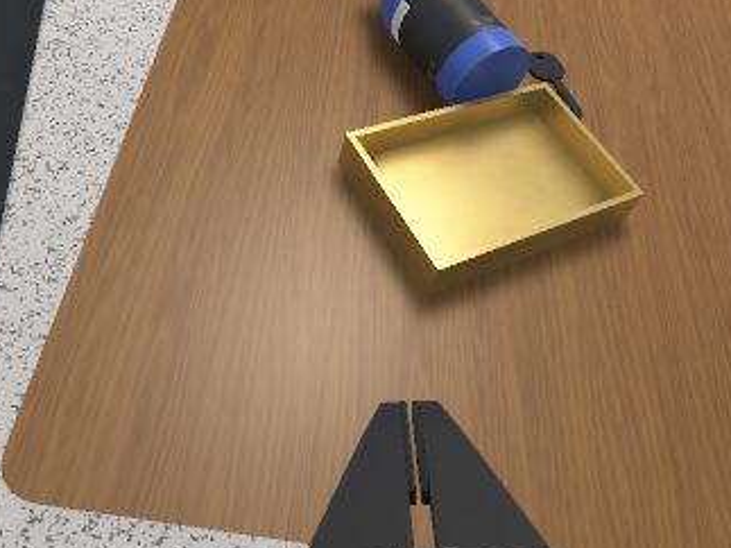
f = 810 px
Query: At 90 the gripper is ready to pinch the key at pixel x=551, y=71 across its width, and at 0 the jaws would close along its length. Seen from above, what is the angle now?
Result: 70°
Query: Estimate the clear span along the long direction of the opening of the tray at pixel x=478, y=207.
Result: 119 mm
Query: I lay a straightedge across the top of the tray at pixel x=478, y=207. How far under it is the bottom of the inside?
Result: 18 mm
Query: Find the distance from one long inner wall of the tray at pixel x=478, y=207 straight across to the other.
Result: 76 mm
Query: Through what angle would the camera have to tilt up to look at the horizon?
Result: 53°
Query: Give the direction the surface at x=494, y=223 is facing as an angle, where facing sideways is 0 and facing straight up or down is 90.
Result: 90°
